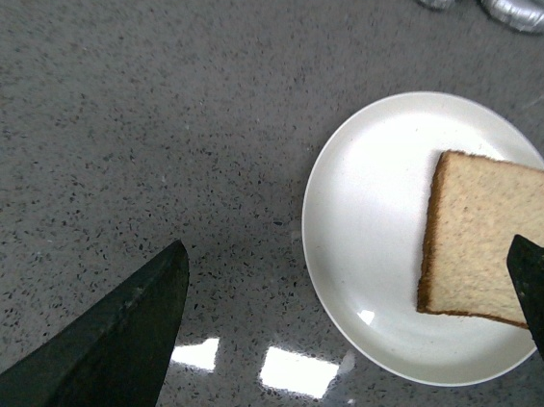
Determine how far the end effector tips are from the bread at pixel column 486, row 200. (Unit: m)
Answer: 0.178 m away.
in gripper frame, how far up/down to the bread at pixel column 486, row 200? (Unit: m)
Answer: You'd move 0.067 m down.
